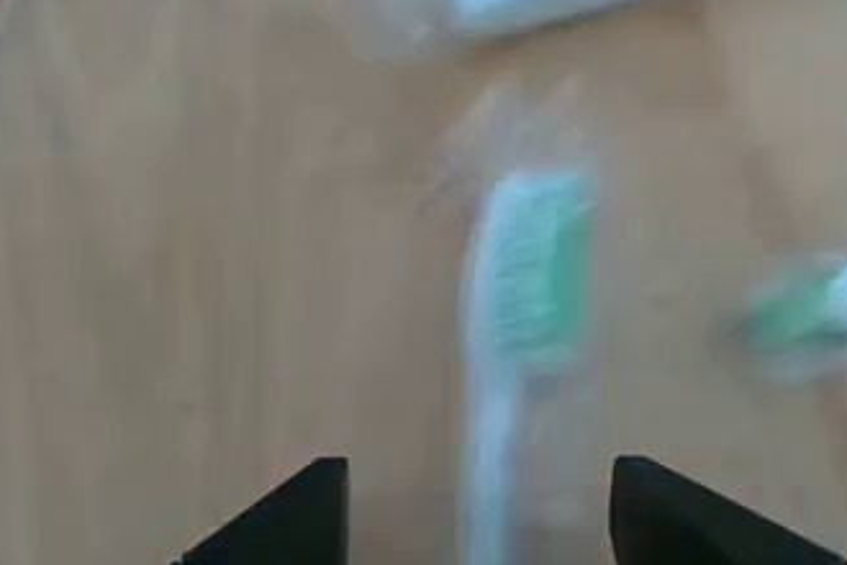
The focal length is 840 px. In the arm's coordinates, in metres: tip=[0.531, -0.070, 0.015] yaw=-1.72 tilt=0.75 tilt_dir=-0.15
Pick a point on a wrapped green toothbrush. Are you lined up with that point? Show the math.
Wrapped green toothbrush: at (514, 358)
Where the gripper would land, going straight down: (472, 497)
Offset right in the image ≈ 0.007 m
Offset up in the image ≈ 0.020 m
Image right, in the arm's axes = (cos(yaw), sin(yaw)) = (cos(-1.72), sin(-1.72)) = (-0.149, -0.989)
Image up, in the arm's axes = (-sin(yaw), cos(yaw)) = (0.989, -0.149)
Move = offset right · image right + offset up · image up = 0.007 · (-0.149, -0.989) + 0.020 · (0.989, -0.149) = (0.019, -0.010) m
Target = tip + move = (0.531, -0.070) + (0.019, -0.010) = (0.550, -0.080) m
Length of the move = √(0.019² + (-0.010)²) = 0.021 m
Lined up (within 0.02 m)? 0.021 ≥ 0.02, so no
